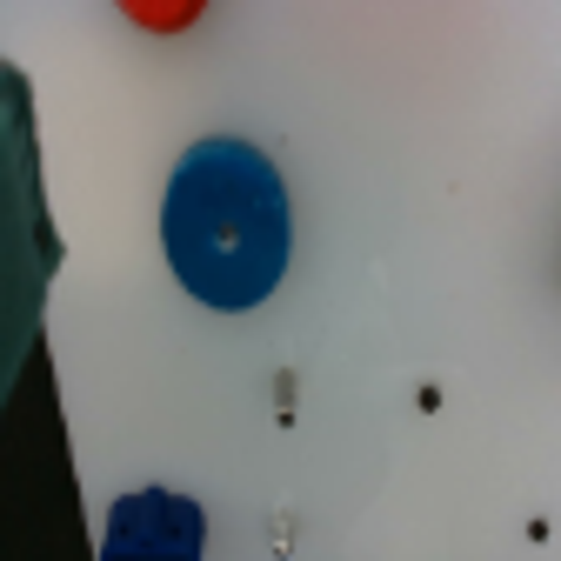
What things can you see in front of you?
A blue oval disc, part of a red object, a dark blue piece, small metallic pegs or pins, dark holes or dots, and something green at the left edge, on or beside a pale surface.
What task do you seem to be in the middle of?
It may be assembling or picking up parts on a pale board, but no action is clearly shown.
Between point (437, 404) and point (263, 490), what's closest to the camera?
Point (437, 404) is closer to the camera.
How should you grip the flat oval piece with the small hole in its middle?
Gently, by its outer edges.
Guess how far the blue gear seen at (223, 237) is from the lens. Measure in centimeters.
Around 30.0 centimetres.
